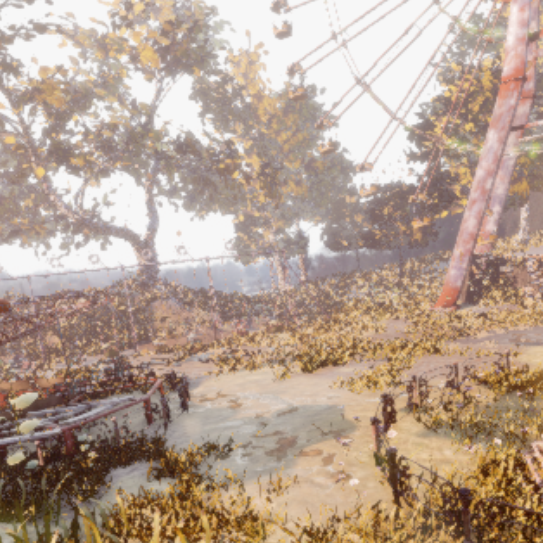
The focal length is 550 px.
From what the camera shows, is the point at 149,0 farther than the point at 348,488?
Yes

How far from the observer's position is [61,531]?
32.3ft

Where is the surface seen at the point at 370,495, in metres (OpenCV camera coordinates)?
(1.75, 3.95, 9.13)

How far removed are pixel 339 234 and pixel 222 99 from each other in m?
23.8

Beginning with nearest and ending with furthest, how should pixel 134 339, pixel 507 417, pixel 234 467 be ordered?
pixel 234 467 → pixel 507 417 → pixel 134 339

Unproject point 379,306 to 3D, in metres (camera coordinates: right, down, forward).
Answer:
(8.37, 2.93, 42.33)

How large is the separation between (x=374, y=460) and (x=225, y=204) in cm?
6619

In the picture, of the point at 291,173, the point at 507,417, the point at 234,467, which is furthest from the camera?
the point at 291,173

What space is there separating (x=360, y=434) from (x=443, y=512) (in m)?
5.09

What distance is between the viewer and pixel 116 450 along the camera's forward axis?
45.9ft

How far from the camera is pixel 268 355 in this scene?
28.9m

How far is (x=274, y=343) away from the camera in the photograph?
35.1 m

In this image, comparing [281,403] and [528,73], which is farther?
[528,73]

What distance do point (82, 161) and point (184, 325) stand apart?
47.3ft

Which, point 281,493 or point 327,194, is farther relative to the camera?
point 327,194

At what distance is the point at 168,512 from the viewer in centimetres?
935

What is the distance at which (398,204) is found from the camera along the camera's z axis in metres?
66.3

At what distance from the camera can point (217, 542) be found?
27.4 ft

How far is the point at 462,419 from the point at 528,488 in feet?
14.6

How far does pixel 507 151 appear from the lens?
1673 inches

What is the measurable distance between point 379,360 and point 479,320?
1344 centimetres

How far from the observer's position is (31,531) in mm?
9765

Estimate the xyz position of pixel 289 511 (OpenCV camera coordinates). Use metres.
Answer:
(0.31, 4.11, 8.92)
